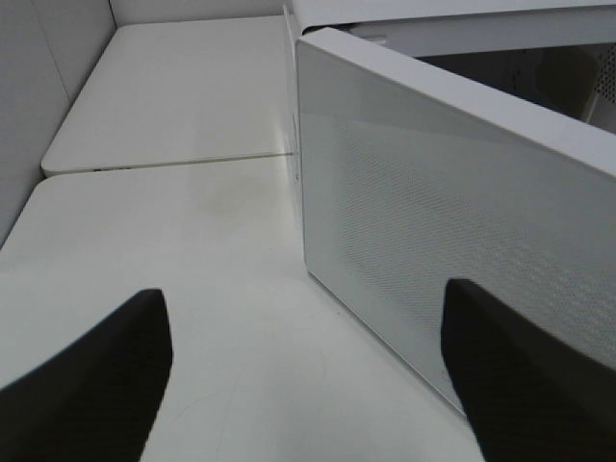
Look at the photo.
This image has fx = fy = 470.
What's the distance to the door at (433, 221) from the camera position? Report lengths in cm. 29.9 cm.
depth of the point at (138, 335)
Report lengths in cm. 10.0 cm.
Which of the two, the point at (266, 322) or the point at (434, 421), is further from the camera? The point at (266, 322).
Estimate how far the point at (462, 193) lies from the point at (121, 28) in the physical scene. Report lengths in cm. 106.5 cm.
